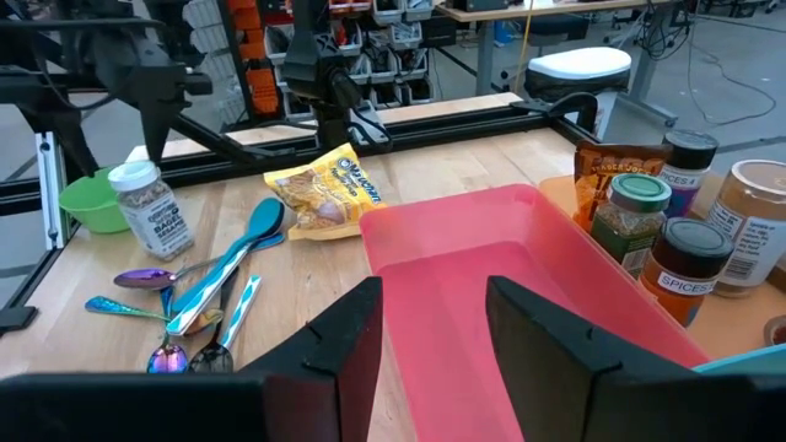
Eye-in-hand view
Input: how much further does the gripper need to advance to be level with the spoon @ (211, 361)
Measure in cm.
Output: 17.1 cm ahead.
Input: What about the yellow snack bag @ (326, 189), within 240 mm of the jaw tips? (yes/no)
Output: No
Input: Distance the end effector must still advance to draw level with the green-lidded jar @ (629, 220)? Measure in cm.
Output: 20.9 cm forward.
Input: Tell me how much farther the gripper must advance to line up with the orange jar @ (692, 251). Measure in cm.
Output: 14.6 cm or so.
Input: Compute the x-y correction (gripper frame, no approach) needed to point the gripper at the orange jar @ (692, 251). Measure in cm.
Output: To line the gripper up with the orange jar @ (692, 251) in its own frame, it should move 18.8 cm to the right and 5.4 cm down.
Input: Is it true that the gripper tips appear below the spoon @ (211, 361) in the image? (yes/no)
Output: No.
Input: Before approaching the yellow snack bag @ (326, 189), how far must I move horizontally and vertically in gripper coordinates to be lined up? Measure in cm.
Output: In the gripper's own frame, pointing the fingers straight at the yellow snack bag @ (326, 189) calls for a shift of 9.1 cm to the left and 7.0 cm down.
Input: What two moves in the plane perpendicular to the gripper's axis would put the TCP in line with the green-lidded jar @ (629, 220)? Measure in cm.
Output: Go 18.0 cm to the right and 5.5 cm down.
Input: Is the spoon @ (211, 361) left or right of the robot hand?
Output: My answer: left.
